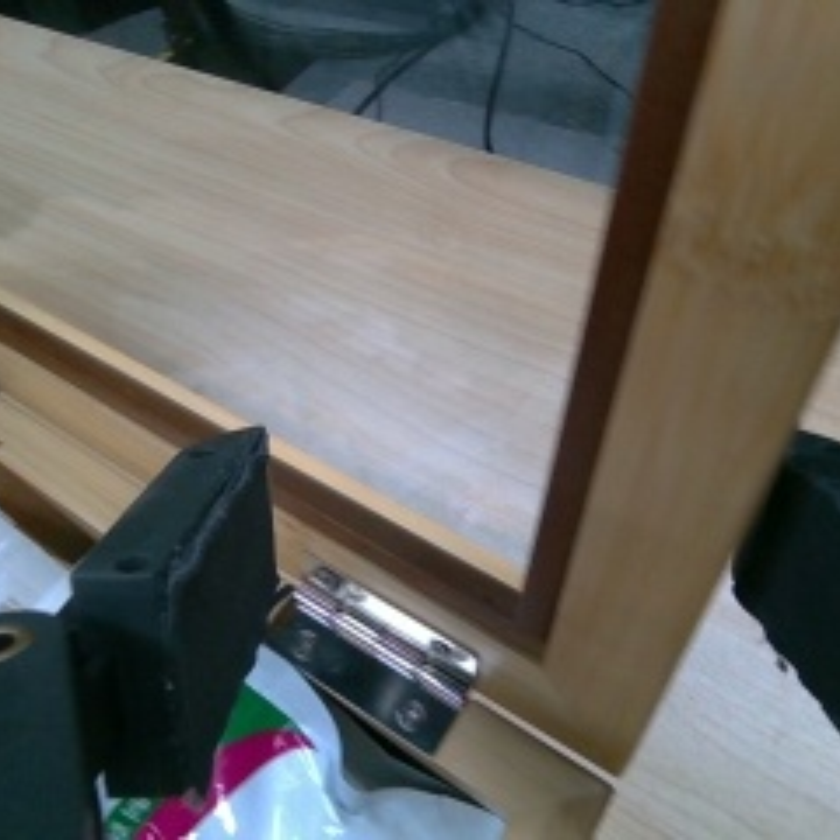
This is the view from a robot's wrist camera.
Q: In this picture, how far from the camera is the metal hinge at (x=372, y=656)? (Unit: mm)
A: ~135 millimeters
Q: What gripper opening do I need for the metal hinge at (x=372, y=656)? (Unit: mm)
A: ~18 millimeters
Q: In the real world, how long is the metal hinge at (x=372, y=656)? (Unit: mm)
A: ~35 millimeters
